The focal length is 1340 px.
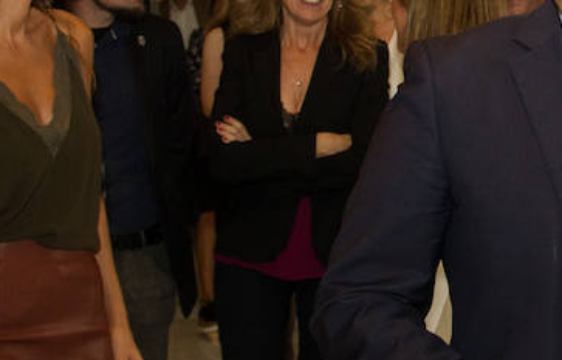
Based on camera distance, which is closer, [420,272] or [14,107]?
[420,272]

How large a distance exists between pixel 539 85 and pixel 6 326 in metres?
1.13

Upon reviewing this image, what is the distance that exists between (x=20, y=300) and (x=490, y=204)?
1.07 meters

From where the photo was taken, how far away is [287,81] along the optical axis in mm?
3304

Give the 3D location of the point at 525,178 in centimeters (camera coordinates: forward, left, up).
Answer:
(139, -25, 0)

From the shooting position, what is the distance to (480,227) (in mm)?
1403

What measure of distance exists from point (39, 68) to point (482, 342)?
3.82 feet

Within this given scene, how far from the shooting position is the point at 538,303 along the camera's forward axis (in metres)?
1.38

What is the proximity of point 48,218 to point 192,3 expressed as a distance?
24.6ft

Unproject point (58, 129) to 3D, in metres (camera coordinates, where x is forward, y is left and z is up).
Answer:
(2.29, 0.38, 0.09)

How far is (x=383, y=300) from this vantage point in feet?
4.68

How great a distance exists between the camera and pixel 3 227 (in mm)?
2221

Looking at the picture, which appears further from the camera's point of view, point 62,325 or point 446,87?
point 62,325

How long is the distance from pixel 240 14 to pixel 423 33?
24.3 inches

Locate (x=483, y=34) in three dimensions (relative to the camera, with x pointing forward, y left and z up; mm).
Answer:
(1506, -228, 163)

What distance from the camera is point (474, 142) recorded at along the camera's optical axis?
1.42 m

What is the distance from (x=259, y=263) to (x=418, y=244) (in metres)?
1.64

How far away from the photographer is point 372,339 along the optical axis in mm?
1395

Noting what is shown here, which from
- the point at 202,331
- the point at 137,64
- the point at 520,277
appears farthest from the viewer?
the point at 202,331

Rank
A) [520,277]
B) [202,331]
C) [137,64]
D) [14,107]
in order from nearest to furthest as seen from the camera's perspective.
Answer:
1. [520,277]
2. [14,107]
3. [137,64]
4. [202,331]

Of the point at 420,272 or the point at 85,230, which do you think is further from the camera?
the point at 85,230

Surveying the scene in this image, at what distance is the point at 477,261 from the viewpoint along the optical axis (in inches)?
55.7

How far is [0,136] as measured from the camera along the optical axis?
7.24ft
